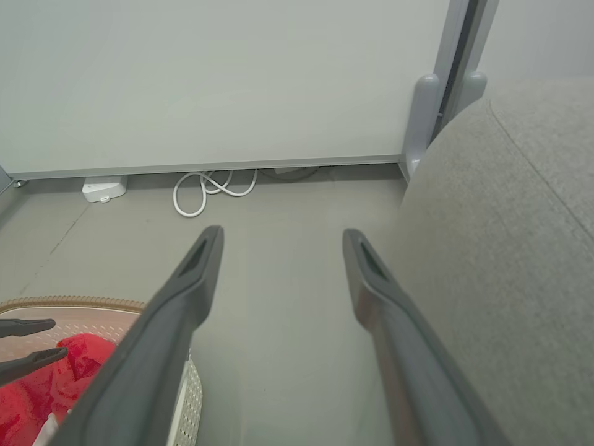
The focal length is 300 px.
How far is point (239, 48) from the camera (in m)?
0.496
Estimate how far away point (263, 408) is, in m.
0.401
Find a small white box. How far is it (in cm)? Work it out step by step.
Pixel: (104, 188)
Edges: (82, 190), (125, 188)
Span in pixels = √((125 - 82)² + (190 - 188)²) = 43 px
Actual span ≈ 10.0 cm
Depth = focal length · actual span / span in pixels = 300 · 10.0 / 43 = 69.8 cm
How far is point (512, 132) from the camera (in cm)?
21.3
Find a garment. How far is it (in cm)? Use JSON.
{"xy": [5, 419], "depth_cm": 32.6}
